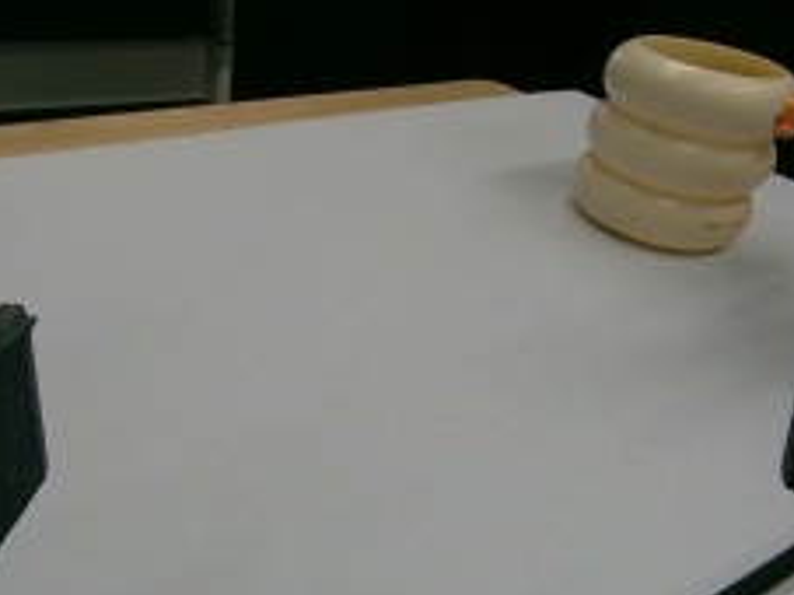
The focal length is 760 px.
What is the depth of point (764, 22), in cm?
91.1
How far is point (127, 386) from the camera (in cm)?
27.1
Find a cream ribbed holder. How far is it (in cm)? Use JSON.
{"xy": [694, 113], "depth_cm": 38.3}
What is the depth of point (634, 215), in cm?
41.8
